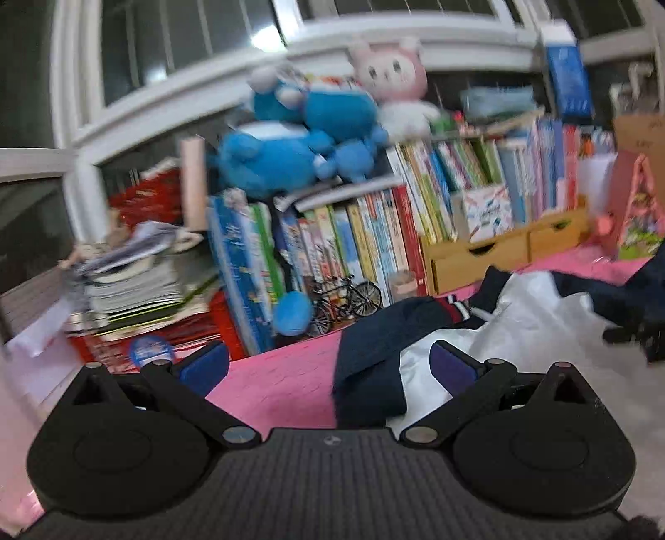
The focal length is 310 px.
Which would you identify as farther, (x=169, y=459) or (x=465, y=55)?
(x=465, y=55)

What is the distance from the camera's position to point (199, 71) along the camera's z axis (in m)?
0.557

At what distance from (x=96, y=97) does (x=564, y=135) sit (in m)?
1.210

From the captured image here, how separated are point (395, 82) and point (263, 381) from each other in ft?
1.970

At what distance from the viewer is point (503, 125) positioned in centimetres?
55.9

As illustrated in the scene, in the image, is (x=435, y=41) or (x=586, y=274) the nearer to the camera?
(x=586, y=274)

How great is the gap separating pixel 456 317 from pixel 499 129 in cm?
43.6

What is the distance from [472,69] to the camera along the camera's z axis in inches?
25.31

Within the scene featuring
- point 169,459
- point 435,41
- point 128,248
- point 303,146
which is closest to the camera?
point 169,459

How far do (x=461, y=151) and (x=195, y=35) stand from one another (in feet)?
2.481

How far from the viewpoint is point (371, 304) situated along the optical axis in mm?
576

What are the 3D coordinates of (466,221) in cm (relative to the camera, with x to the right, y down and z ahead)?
(25.6, -9.1, 54.7)

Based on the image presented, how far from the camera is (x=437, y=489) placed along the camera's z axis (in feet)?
0.144

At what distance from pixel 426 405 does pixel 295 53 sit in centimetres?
69.7

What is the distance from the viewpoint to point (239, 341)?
50.9 cm

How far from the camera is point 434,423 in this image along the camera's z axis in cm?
6.5

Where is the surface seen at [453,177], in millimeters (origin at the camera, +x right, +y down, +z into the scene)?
(251, -188, 588)

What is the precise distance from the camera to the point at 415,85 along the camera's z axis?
54.0cm

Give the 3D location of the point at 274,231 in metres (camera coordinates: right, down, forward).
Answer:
(-0.096, -0.062, 0.514)

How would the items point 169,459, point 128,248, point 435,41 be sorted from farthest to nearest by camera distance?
point 435,41 → point 128,248 → point 169,459

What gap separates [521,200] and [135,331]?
0.770 meters

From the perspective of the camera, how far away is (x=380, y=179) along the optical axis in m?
0.529

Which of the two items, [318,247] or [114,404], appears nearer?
[114,404]
